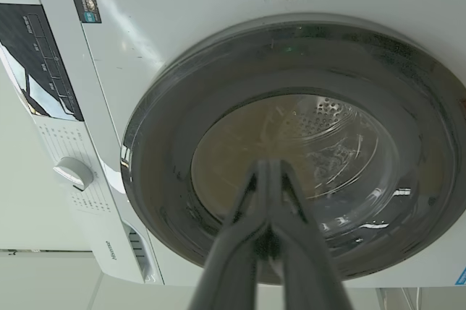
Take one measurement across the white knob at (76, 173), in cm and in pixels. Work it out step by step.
True size ≈ 5.3 cm
Edge pixels: (60, 160), (89, 184)
Apparent size = √((89 − 60)² + (184 − 160)²) = 38 px
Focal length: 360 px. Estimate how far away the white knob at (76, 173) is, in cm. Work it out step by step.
Depth = focal length × true size ÷ apparent size = 360 × 5.3 ÷ 38 = 50.2 cm
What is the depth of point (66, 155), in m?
0.524
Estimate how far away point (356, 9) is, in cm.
37.7
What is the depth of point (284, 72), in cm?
38.6
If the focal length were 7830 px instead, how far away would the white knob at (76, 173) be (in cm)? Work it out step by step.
Depth = focal length × true size ÷ apparent size = 7830 × 5.3 ÷ 38 = 1092.1 cm
